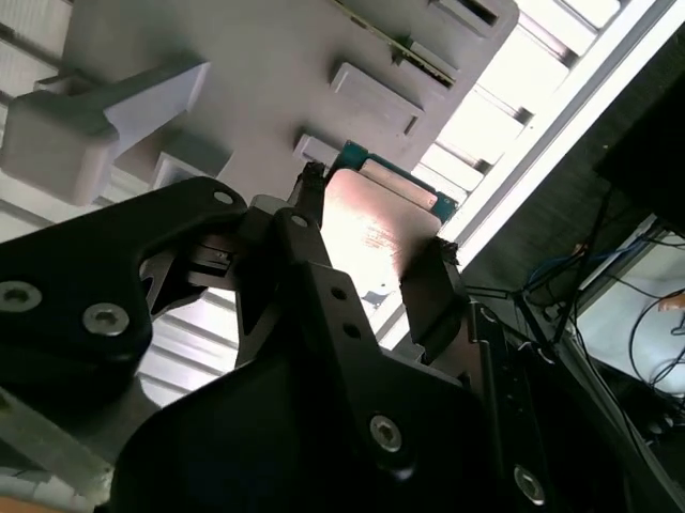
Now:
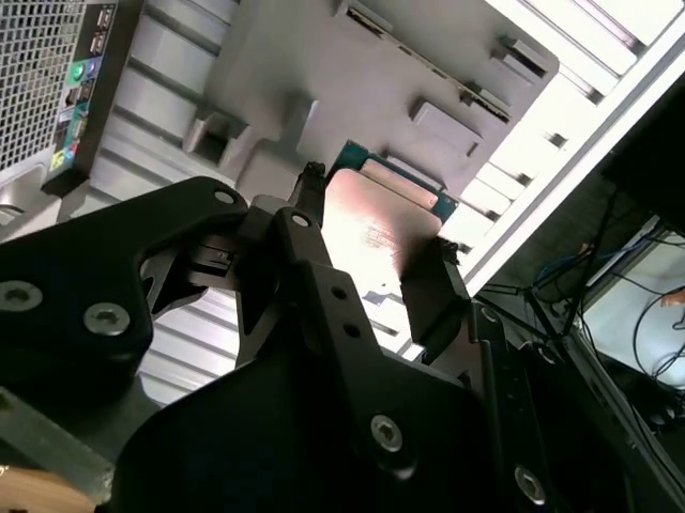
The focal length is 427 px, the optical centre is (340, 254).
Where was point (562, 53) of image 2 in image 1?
out of view
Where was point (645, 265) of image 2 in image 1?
[642, 267]
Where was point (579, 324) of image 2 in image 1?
[572, 329]
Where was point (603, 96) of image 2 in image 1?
[578, 57]
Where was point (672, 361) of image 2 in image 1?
[671, 368]
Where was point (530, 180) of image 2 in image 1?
[490, 166]
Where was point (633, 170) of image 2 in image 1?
[628, 166]
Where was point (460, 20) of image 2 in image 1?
out of view
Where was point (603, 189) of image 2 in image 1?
[596, 187]
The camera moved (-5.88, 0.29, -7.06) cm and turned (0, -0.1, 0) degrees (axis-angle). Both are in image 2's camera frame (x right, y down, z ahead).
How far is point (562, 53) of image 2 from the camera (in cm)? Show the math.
Same point in image 1: out of view, so can't triangulate
Estimated depth ≈ 30.7 cm
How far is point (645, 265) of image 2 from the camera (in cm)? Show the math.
Same point in image 1: (642, 267)
Lens distortion: small
With the camera's turn undone = (642, 267) rotated by (0, 0.1, 0) degrees = (643, 267)
Parallax in x = 643 − 645 = -2 px, too small to triangulate
Estimated depth ≈ 122.4 cm
